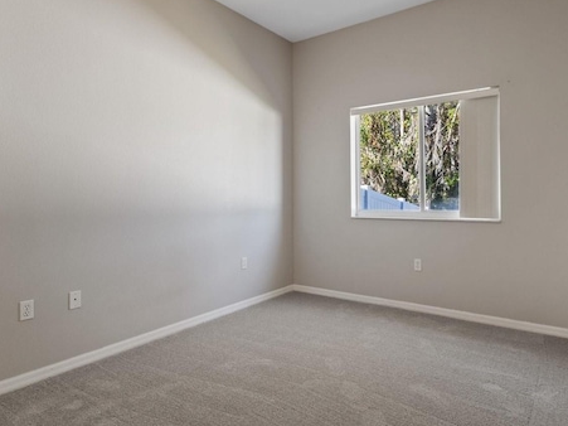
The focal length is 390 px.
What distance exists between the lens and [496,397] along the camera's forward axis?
6.58 feet

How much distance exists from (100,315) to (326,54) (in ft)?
10.5

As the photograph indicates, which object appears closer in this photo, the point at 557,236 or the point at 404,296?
the point at 557,236

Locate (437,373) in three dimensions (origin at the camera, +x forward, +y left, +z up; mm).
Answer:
(2304, -929, -962)

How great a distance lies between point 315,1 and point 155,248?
2.54m

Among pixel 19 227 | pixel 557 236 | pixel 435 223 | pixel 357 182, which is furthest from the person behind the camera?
pixel 357 182

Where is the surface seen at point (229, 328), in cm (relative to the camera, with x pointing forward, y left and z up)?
(323, 43, -93)

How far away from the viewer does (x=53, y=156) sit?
8.12 feet

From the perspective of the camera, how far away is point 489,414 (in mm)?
1863

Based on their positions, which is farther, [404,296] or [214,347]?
[404,296]

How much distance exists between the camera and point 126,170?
2861mm

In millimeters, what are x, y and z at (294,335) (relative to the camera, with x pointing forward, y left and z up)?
(3016, -88, -936)

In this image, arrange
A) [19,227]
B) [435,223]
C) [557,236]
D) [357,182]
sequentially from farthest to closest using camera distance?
[357,182] > [435,223] > [557,236] > [19,227]

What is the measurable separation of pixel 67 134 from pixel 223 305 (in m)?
1.91

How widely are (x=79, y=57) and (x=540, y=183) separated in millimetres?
3419

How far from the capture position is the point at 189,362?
2.60m

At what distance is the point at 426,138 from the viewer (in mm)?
3536

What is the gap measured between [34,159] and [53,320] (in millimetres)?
986

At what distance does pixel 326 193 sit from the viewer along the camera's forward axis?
413cm

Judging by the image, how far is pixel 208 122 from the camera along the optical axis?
134 inches

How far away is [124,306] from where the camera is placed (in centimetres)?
289

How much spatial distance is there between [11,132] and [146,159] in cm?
85

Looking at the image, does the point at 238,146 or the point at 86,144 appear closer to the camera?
the point at 86,144
